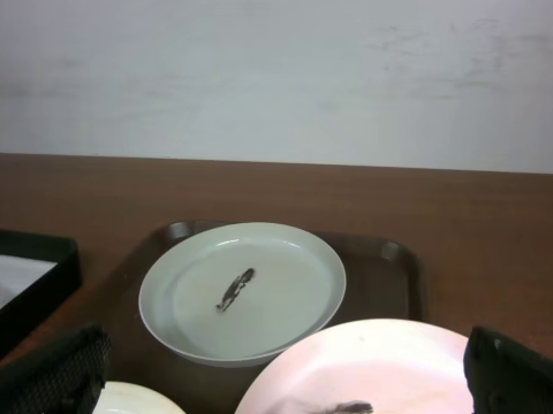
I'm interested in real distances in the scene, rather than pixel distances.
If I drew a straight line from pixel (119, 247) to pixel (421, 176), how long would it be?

Roughly 444 mm in a straight line.

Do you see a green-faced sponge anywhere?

No.

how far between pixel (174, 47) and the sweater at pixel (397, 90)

I can't find the sweater in this picture.

